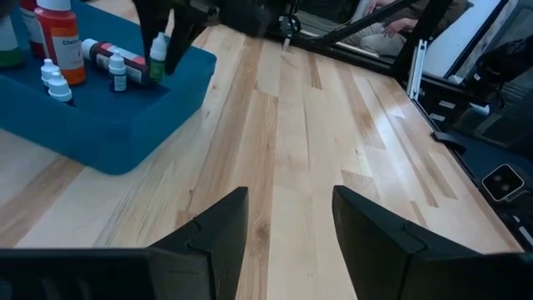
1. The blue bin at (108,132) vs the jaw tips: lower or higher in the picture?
The blue bin at (108,132) is higher in the picture.
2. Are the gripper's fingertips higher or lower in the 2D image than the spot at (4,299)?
In the 2D image, the gripper's fingertips appear higher than the spot at (4,299).
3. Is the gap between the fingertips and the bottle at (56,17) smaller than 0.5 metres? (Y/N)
Y
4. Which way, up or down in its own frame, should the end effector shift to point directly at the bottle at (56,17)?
Move the gripper up.
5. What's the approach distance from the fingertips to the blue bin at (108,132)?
99 millimetres or so.
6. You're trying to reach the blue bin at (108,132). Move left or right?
From what I can see, left.
